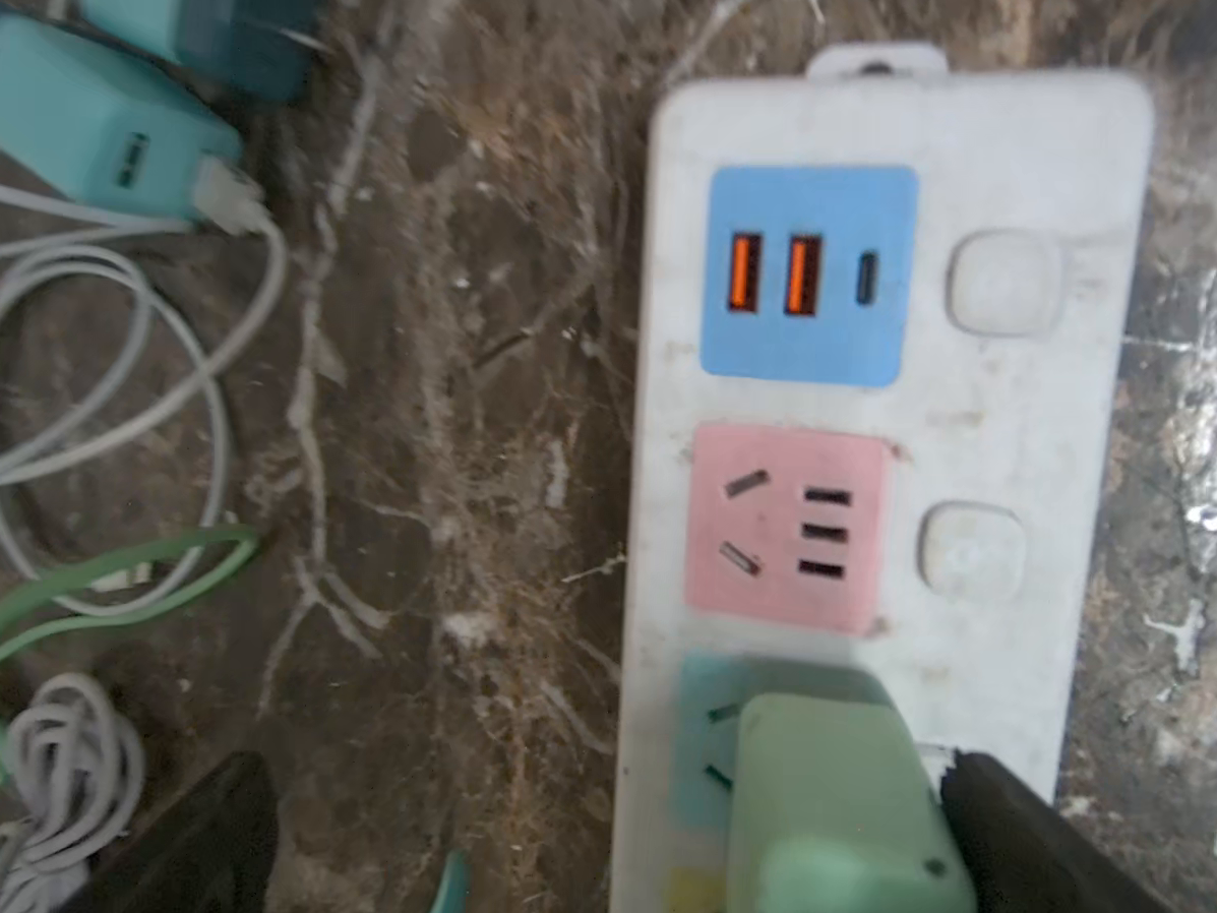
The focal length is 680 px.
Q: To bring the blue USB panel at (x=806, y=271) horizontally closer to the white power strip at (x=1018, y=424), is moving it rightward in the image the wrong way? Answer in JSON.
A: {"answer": "no"}
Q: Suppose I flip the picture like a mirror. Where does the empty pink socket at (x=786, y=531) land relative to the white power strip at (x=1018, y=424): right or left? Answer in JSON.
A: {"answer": "right"}
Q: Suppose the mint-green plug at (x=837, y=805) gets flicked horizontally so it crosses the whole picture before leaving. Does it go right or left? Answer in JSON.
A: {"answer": "left"}
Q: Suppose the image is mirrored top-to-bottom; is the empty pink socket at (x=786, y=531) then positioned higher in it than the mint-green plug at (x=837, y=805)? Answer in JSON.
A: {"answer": "no"}
